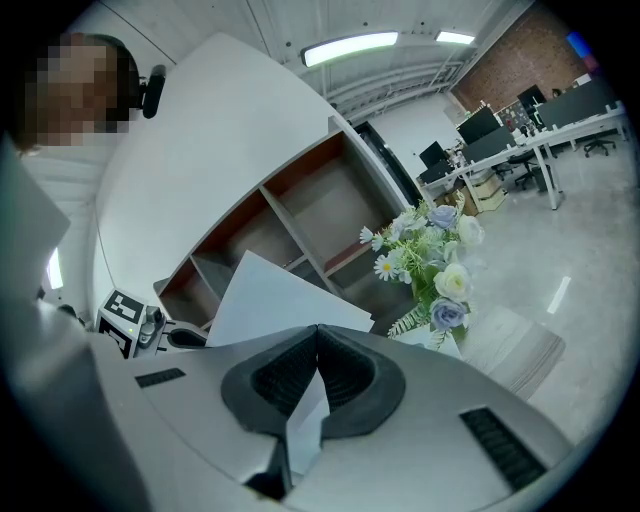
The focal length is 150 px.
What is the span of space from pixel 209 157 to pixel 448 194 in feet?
11.41

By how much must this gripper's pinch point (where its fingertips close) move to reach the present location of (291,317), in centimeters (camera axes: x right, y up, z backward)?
(-3.5, -4.1, -10.2)

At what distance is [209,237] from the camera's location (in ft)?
1.28

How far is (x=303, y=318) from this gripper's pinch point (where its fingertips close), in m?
0.12

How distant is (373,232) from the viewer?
1.525ft

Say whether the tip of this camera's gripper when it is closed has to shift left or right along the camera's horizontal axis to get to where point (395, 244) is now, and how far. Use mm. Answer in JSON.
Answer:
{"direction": "right", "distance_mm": 114}

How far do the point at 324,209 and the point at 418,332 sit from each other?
1.392ft

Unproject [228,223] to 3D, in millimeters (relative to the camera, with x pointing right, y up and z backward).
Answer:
(-272, 88, -403)

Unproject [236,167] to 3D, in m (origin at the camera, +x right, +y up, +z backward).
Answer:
(-0.305, 0.312, -0.466)

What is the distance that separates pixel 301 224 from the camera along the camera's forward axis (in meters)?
0.48

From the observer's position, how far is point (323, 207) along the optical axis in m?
0.47

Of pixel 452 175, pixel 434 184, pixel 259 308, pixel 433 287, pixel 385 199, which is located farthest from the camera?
pixel 434 184

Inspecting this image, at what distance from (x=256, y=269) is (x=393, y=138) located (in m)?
3.93

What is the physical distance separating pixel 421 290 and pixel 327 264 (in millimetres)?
297

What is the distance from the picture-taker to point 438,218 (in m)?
0.19

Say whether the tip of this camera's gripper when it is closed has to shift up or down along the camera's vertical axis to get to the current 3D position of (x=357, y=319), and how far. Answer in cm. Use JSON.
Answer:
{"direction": "down", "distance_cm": 4.9}

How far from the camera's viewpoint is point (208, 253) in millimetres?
456

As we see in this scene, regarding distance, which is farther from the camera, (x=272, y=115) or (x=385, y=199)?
(x=272, y=115)

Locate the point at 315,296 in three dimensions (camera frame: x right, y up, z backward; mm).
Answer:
(-8, -64, -218)

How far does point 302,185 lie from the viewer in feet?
1.52

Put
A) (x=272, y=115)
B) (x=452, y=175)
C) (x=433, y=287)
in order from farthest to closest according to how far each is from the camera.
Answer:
1. (x=452, y=175)
2. (x=272, y=115)
3. (x=433, y=287)

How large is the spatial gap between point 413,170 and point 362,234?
362.9 cm

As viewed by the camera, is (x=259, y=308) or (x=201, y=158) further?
(x=201, y=158)

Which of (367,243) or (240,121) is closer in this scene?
(367,243)

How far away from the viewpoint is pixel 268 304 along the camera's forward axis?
8.03 inches

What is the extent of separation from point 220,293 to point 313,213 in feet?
1.28

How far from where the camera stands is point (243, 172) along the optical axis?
468 mm
